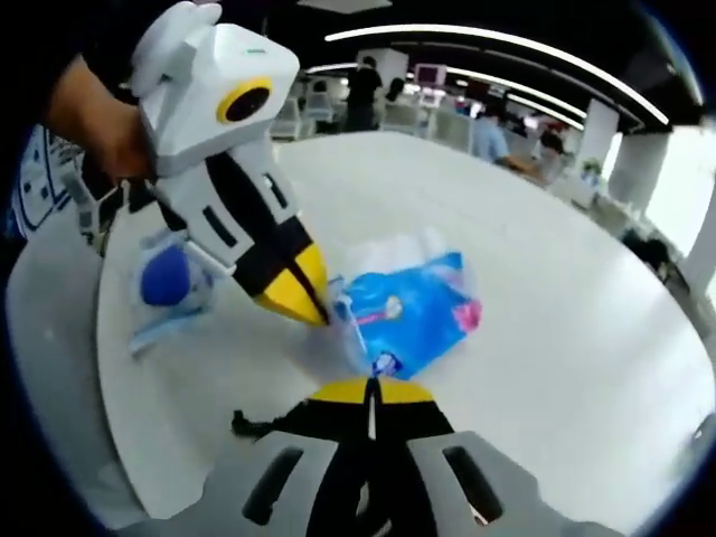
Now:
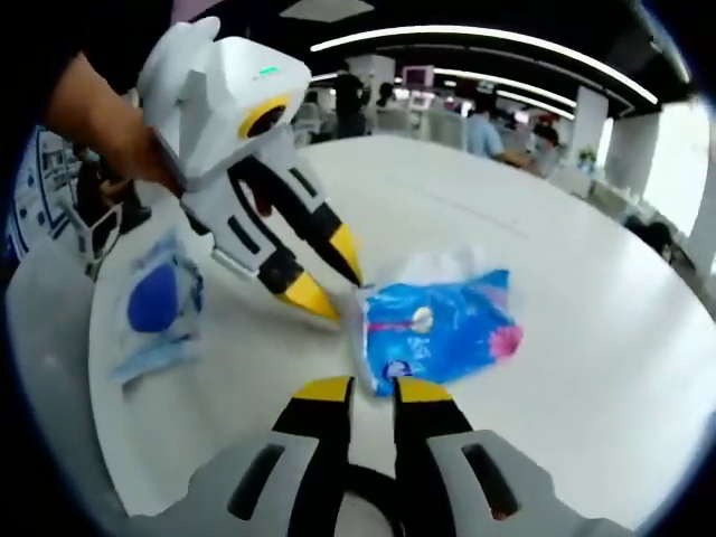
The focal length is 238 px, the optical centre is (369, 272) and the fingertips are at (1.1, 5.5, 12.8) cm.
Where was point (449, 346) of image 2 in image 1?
[417, 332]
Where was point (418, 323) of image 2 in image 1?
[390, 311]
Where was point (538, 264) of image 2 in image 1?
[521, 268]
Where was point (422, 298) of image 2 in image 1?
[391, 285]
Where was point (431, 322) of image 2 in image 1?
[400, 309]
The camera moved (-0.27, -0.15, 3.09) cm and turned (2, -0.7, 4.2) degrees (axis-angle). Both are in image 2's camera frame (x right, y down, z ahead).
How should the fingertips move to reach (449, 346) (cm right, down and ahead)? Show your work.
In image 1: (417, 332)
Lens distortion: too large to triangulate
Depth by eye ≈ 15.0 cm
Right of the camera ≈ 5.4 cm
Down from the camera ≈ 5.0 cm
From the fingertips = (right, down, depth) - fingertips = (5.4, 5.0, 15.0) - (1.1, 5.5, 12.8) = (4.3, -0.5, 2.2) cm
If I closed now, would that point be between the fingertips? no
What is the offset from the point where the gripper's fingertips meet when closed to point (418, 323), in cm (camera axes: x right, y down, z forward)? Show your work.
In image 1: (390, 311)
Lens distortion: too large to triangulate
Depth by eye ≈ 15.0 cm
Right of the camera = (x - centre x) × depth / focal length = (418 - 369) × 15.0 / 238 = 3.1 cm
Down from the camera = (y - centre y) × depth / focal length = (323 - 272) × 15.0 / 238 = 3.2 cm
From the fingertips = (right, down, depth) - fingertips = (3.1, 3.2, 15.0) - (1.1, 5.5, 12.8) = (2.0, -2.3, 2.2) cm
If I closed now, would that point be between the fingertips? no
